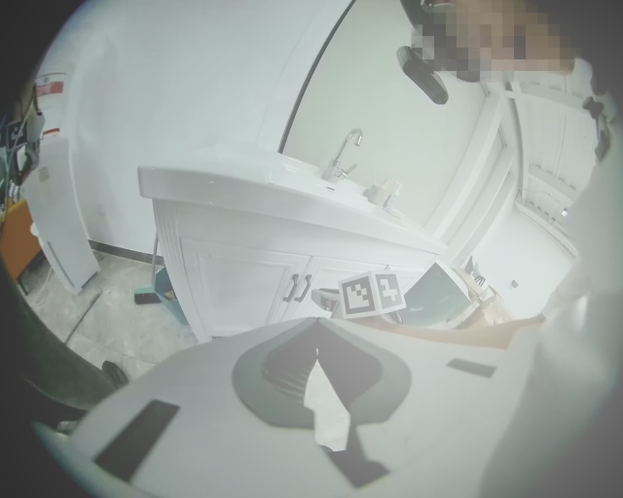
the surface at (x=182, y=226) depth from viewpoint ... 22 cm
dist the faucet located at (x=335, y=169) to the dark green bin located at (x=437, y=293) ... 100 cm
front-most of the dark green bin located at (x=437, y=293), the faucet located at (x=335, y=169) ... the faucet
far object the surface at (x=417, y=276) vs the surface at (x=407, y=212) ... the surface at (x=407, y=212)
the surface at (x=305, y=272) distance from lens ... 39 cm
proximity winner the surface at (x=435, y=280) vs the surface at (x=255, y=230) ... the surface at (x=255, y=230)
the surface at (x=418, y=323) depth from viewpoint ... 103 cm
